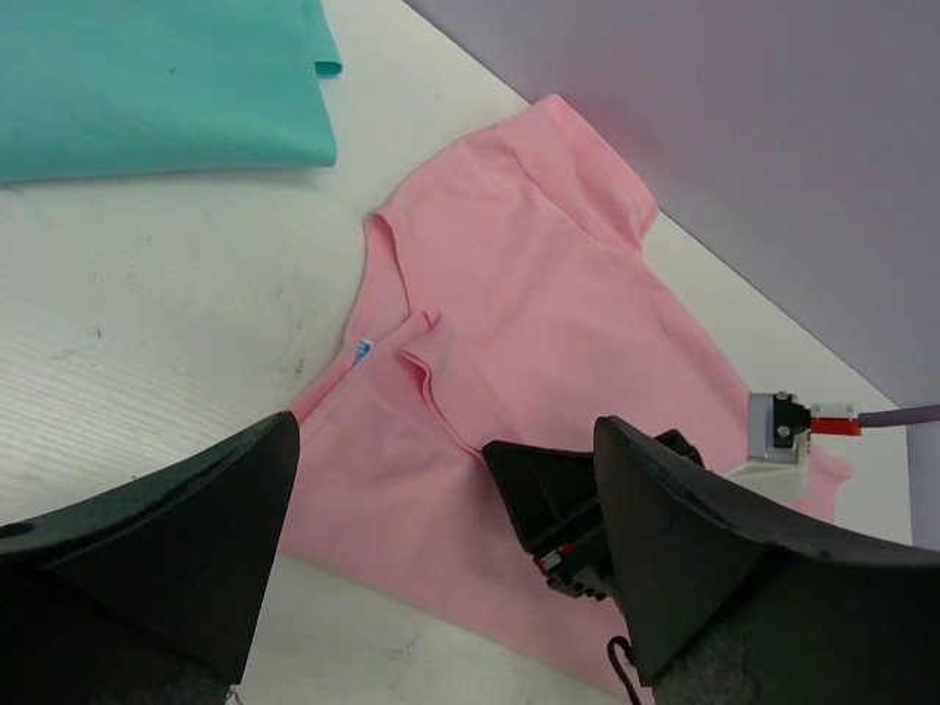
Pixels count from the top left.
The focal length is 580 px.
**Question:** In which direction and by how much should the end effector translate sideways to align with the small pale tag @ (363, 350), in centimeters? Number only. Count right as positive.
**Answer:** -5.8

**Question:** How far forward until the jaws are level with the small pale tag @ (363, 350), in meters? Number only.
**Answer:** 0.139

